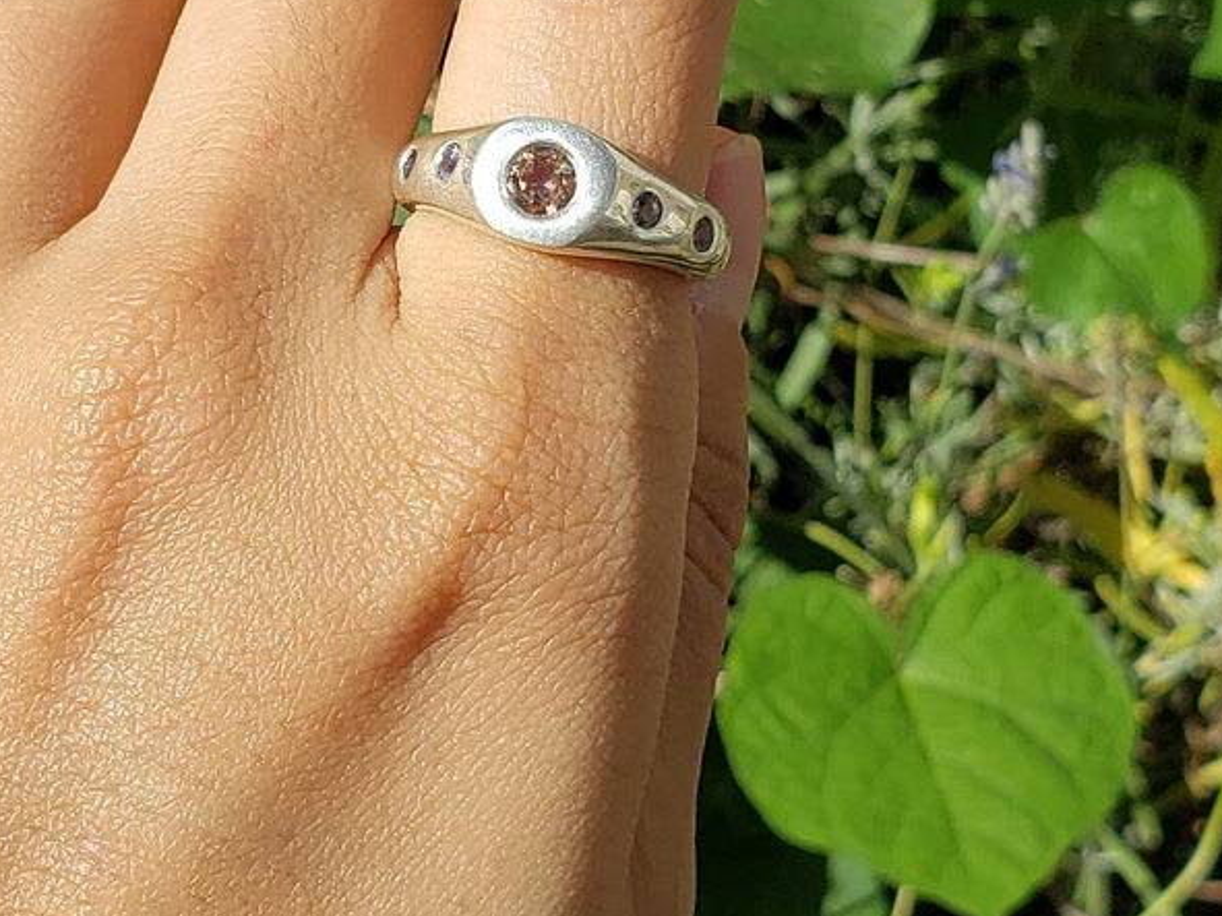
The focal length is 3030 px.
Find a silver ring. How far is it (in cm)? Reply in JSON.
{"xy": [563, 195], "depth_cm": 18.7}
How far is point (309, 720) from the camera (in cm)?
18.0
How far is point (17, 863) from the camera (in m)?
0.178
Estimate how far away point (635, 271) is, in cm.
18.9
